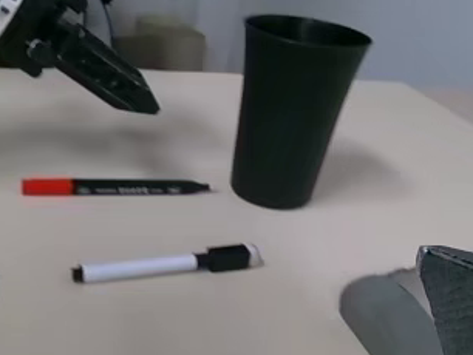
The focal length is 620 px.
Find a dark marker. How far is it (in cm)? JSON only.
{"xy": [115, 185], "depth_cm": 42.0}
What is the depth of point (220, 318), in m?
0.32
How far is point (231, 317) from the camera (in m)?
0.32
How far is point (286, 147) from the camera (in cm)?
40.4
